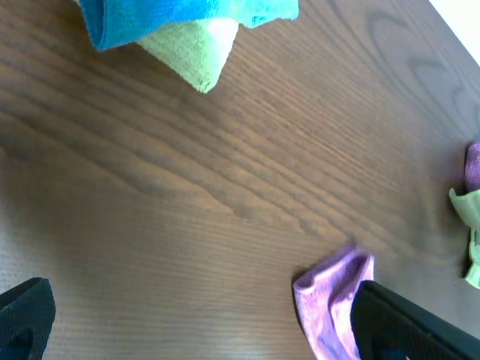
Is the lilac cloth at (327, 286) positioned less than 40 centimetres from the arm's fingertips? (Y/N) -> Y
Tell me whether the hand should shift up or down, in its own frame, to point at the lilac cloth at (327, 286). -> down
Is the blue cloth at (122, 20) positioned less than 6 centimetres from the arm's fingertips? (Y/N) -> N
